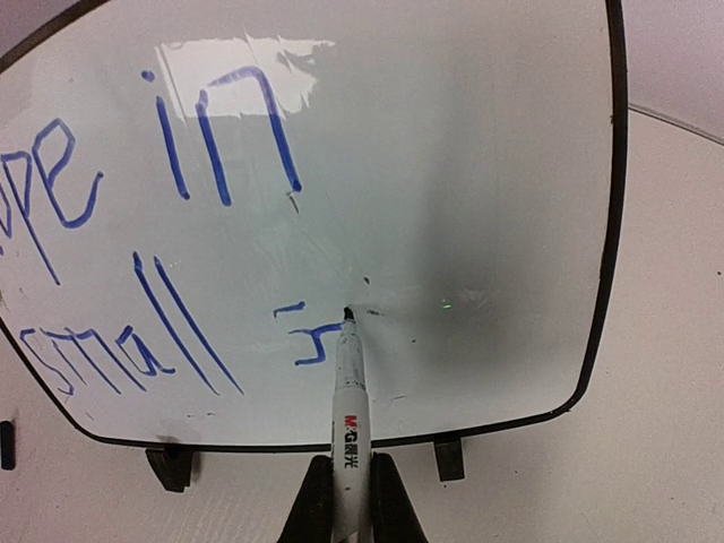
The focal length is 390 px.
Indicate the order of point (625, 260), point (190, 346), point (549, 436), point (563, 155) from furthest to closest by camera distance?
point (625, 260) → point (549, 436) → point (190, 346) → point (563, 155)

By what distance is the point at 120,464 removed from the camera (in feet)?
0.694

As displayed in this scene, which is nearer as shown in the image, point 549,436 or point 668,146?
point 549,436

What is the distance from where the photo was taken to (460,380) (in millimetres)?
153

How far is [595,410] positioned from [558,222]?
5.75 inches

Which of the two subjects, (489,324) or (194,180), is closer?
(194,180)

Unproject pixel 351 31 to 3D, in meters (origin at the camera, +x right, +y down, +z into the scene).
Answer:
(-0.001, -0.064, 0.090)

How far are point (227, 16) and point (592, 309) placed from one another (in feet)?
0.523

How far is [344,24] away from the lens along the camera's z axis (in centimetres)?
8.9

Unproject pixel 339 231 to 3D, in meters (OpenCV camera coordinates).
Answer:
(-0.004, -0.014, 0.121)

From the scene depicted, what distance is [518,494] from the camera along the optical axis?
17.8 centimetres

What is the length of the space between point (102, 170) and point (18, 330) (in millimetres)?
126

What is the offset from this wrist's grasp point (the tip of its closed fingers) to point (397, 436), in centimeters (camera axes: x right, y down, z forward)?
(1.8, 2.5, 7.9)

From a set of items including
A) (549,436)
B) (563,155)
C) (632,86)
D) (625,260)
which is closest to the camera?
(563,155)

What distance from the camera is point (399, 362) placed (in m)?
0.148

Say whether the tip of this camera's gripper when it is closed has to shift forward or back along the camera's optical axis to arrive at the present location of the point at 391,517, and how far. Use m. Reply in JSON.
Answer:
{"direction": "back", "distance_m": 0.028}

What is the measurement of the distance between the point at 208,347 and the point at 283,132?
9.2 cm

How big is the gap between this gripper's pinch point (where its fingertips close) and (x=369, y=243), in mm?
68

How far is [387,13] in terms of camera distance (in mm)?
87

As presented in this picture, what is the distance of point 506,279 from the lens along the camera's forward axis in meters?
0.128

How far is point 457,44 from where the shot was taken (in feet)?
0.296

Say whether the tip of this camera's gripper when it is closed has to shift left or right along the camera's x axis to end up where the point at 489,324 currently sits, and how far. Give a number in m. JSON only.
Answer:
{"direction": "right", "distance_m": 0.048}

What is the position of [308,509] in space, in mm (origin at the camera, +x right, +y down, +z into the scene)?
(-9, 48, 70)

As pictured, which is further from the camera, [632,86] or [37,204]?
[632,86]

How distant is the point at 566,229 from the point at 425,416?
0.329 feet

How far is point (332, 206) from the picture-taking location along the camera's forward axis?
117mm
